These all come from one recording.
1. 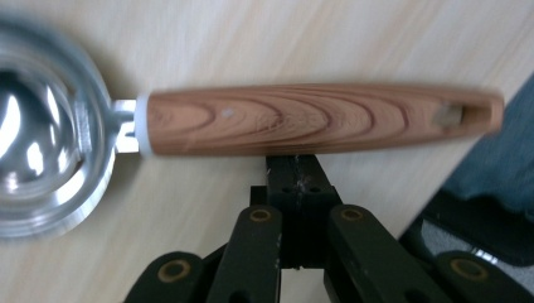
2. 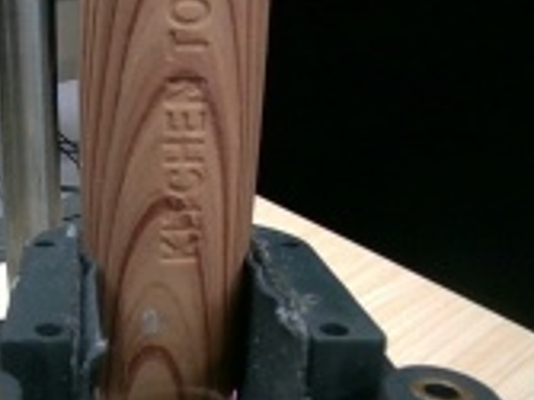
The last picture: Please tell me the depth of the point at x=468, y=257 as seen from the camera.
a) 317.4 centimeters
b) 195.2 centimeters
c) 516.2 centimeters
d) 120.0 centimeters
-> d
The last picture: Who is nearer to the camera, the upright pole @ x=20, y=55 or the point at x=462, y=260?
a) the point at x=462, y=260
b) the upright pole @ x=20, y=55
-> b
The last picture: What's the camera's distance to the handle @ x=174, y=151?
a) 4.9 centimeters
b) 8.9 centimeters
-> b
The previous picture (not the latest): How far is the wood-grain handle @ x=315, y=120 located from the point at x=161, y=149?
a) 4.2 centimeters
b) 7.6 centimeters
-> b
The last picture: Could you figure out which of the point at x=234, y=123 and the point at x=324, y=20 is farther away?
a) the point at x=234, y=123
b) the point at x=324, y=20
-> b
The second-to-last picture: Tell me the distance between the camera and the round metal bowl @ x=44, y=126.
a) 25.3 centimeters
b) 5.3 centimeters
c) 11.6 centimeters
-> c
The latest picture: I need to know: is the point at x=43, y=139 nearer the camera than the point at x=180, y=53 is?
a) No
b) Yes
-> a
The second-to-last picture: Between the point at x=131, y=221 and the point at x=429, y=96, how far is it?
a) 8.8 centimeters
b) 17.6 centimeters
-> b
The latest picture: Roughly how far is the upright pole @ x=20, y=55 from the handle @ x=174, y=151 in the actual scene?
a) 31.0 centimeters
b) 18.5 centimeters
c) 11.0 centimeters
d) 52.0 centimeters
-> c
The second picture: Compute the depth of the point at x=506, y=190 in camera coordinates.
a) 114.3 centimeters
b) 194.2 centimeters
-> a
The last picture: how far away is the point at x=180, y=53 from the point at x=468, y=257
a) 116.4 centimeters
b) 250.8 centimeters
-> a
